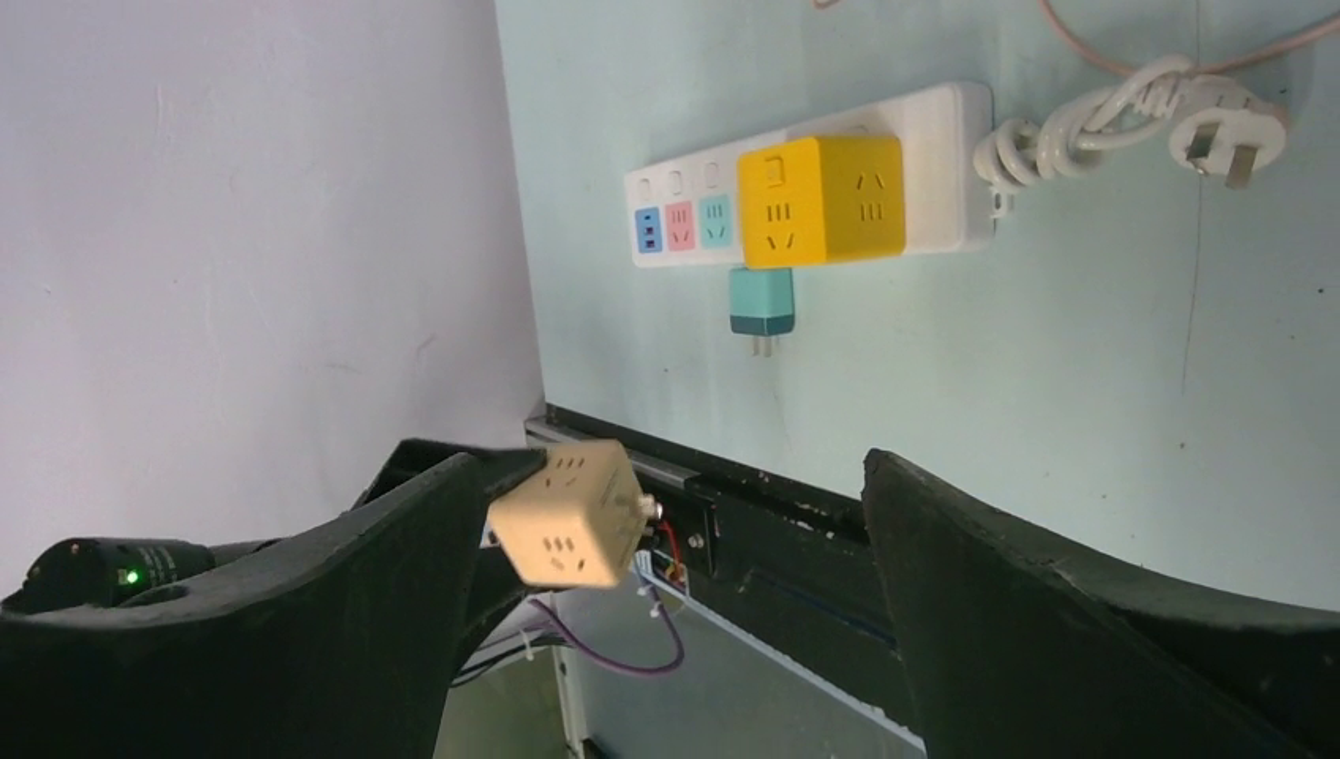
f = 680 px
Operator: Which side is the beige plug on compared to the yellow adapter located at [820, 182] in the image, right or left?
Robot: Left
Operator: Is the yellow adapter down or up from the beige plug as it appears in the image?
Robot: Up
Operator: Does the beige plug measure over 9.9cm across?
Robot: No
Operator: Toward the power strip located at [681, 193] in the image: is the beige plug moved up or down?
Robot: Up
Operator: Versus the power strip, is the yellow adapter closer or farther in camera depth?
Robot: Closer
